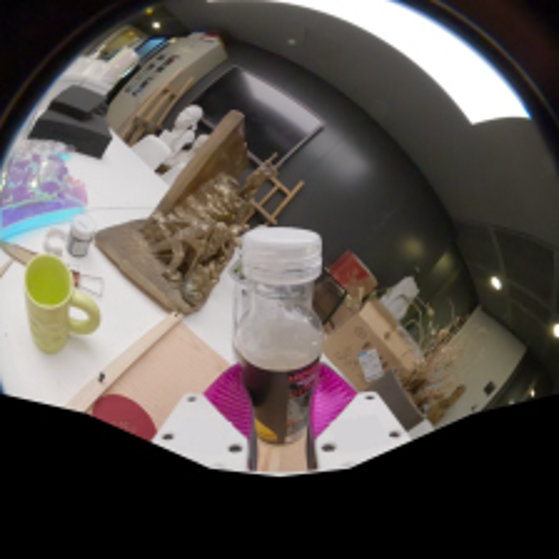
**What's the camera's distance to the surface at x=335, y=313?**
Measured from the camera, the surface at x=335, y=313 is 202.6 cm away.

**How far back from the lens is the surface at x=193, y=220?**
The z-distance from the camera to the surface at x=193, y=220 is 46.8 cm.

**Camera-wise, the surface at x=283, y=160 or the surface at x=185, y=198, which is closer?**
Of the surface at x=185, y=198 and the surface at x=283, y=160, the one nearer the lens is the surface at x=185, y=198.

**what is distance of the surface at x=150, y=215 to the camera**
The surface at x=150, y=215 lies at roughly 43.2 cm from the camera.

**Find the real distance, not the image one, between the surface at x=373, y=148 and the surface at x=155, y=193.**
The straight-line distance between the surface at x=373, y=148 and the surface at x=155, y=193 is 237.6 cm.

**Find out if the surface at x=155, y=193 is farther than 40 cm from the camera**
yes

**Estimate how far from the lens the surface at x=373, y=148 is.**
Along the camera's viewing axis, the surface at x=373, y=148 is 205.3 cm out.

